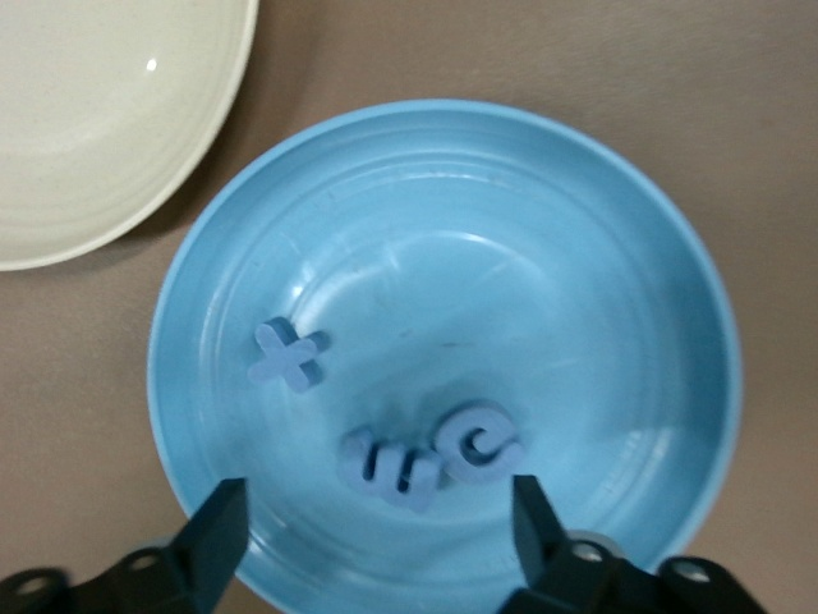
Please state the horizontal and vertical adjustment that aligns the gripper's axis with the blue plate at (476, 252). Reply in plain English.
To line the gripper up with the blue plate at (476, 252) in its own frame, it should move 3.4 centimeters to the right and 7.8 centimeters up.

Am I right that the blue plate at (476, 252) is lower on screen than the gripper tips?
No.

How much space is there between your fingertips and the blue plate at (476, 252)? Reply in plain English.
The fingertips are 8.8 centimeters from the blue plate at (476, 252).

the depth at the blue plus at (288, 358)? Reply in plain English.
I'd estimate 18.7 centimeters.

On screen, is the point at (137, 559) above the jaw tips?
No.

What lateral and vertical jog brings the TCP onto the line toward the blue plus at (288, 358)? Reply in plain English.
Go 3.6 centimeters to the left and 3.8 centimeters up.

